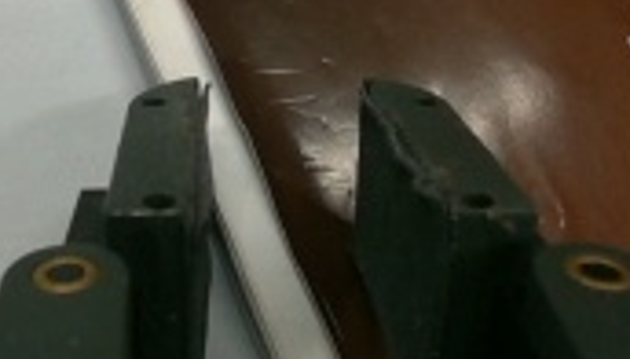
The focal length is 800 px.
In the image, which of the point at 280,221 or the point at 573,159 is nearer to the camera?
the point at 280,221

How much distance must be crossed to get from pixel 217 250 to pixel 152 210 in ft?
0.095

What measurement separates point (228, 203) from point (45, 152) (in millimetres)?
31

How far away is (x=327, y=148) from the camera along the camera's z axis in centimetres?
10.8

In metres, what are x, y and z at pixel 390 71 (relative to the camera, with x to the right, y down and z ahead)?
(0.011, -0.016, 0.121)

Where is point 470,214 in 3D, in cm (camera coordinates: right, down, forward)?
(1.4, 0.3, 7.4)

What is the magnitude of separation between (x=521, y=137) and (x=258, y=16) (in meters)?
0.043

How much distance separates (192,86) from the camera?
9.4cm

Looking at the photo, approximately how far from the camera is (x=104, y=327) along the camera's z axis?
0.199 feet

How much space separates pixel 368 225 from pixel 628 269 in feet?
0.102

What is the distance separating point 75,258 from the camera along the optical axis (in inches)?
2.69

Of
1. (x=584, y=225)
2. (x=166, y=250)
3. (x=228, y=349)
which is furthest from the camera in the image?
(x=584, y=225)

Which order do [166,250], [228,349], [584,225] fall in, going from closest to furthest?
1. [166,250]
2. [228,349]
3. [584,225]

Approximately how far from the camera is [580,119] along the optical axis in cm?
13.1

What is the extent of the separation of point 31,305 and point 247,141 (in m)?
0.045

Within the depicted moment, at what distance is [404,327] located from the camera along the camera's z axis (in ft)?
0.281

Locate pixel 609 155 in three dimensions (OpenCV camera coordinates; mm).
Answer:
(45, -4, 129)

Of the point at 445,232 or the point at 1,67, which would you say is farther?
the point at 1,67

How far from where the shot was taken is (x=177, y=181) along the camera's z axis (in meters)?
0.075

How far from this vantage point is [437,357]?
0.078 m

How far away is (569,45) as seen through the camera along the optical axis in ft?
0.458
